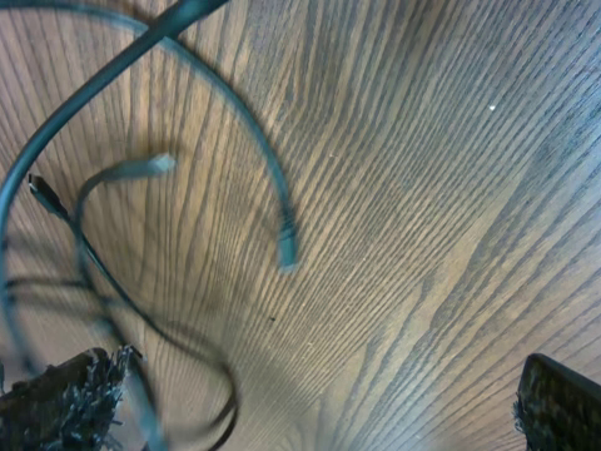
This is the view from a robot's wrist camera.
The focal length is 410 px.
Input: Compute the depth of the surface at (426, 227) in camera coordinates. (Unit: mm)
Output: 174 mm
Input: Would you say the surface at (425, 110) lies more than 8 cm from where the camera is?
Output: Yes
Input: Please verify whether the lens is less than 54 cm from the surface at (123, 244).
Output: Yes
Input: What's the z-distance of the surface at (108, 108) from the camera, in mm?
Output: 198 mm
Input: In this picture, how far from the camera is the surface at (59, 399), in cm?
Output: 8 cm
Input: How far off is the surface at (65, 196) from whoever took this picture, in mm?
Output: 264 mm
